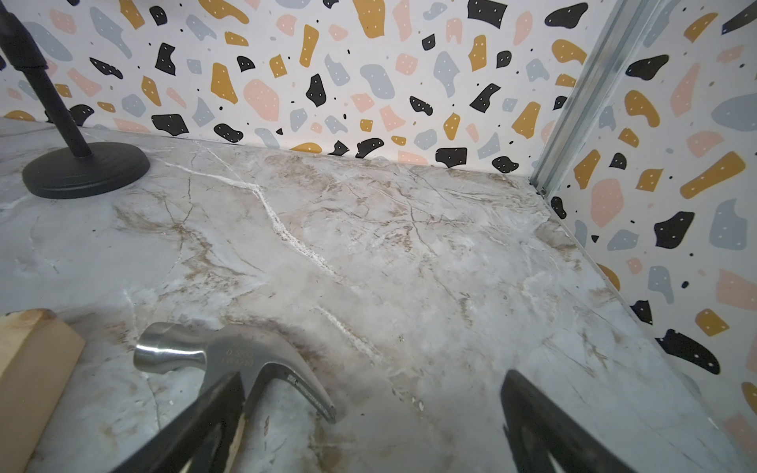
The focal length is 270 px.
Starting from the current fingertip position, how should the arm move in the gripper frame to reach the black stand at (82, 170)? Reply in plain English.
Answer:
33.9 cm to the left, 1.3 cm up and 24.1 cm forward in the gripper frame.
